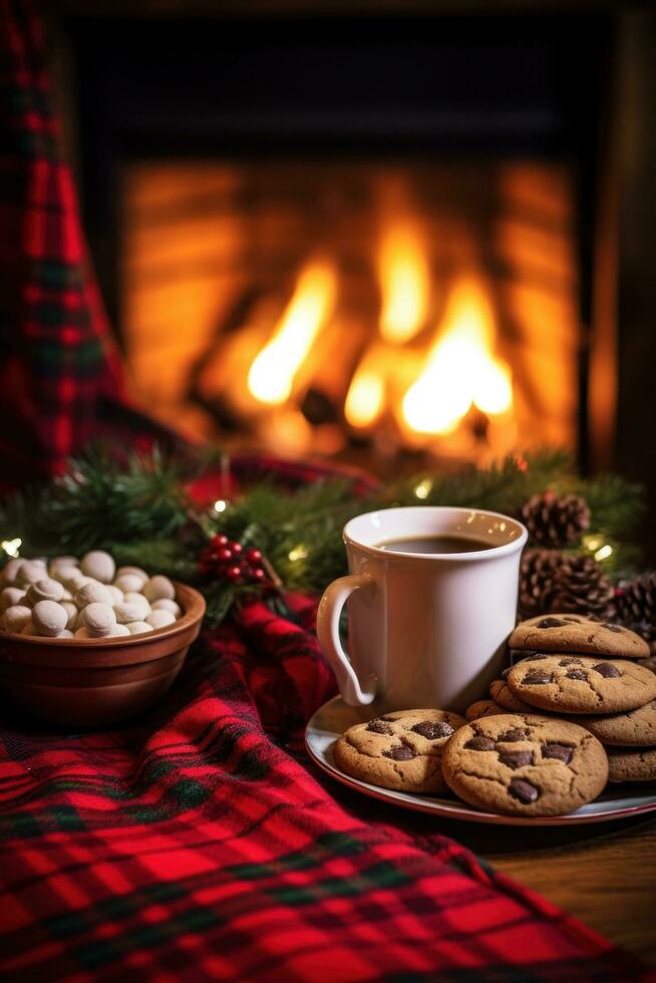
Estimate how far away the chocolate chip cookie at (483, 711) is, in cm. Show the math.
Opposite edges: (466, 719), (506, 710)
True size ≈ 2.5 cm
Size in the image = √((506 - 466)² + (719 - 710)²) = 41 px
Focal length ≈ 1020 px
Distance from the camera = focal length · true size / size in the image = 1020 · 2.5 / 41 = 62.2 cm
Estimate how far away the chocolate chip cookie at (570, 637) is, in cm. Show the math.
Opposite edges: (509, 637), (649, 647)
True size ≈ 8.6 cm
Size in the image = √((649 - 509)² + (647 - 637)²) = 140 px
Distance from the camera = focal length · true size / size in the image = 1020 · 8.6 / 140 = 62.7 cm
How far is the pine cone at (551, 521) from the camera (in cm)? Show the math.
Opposite edges: (521, 520), (591, 520)
True size ≈ 5.7 cm
Size in the image = 591 - 521 = 70 px
Distance from the camera = focal length · true size / size in the image = 1020 · 5.7 / 70 = 83.1 cm
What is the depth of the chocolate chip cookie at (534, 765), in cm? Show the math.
Opposite edges: (441, 765), (608, 765)
True size ≈ 8.9 cm
Size in the image = 608 - 441 = 167 px
Distance from the camera = focal length · true size / size in the image = 1020 · 8.9 / 167 = 54.4 cm
